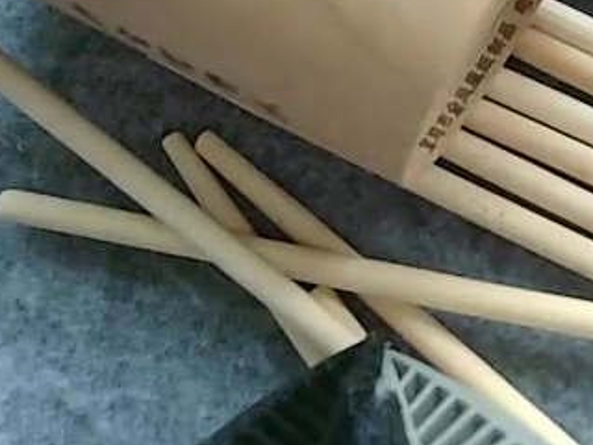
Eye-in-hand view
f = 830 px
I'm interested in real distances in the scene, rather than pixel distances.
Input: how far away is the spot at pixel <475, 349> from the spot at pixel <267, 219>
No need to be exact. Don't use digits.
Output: four centimetres
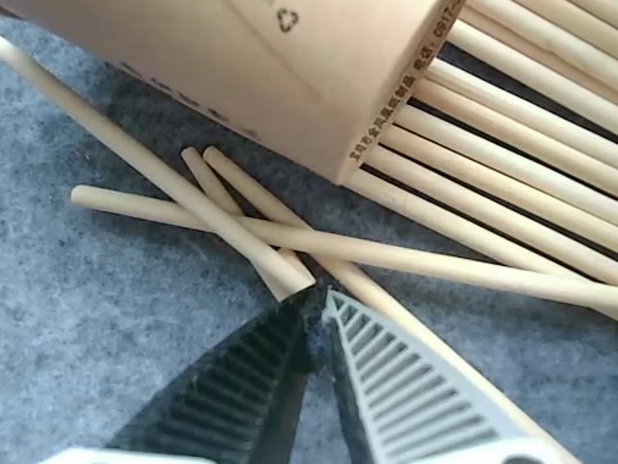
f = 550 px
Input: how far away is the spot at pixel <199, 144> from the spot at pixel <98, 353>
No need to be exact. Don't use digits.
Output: six centimetres
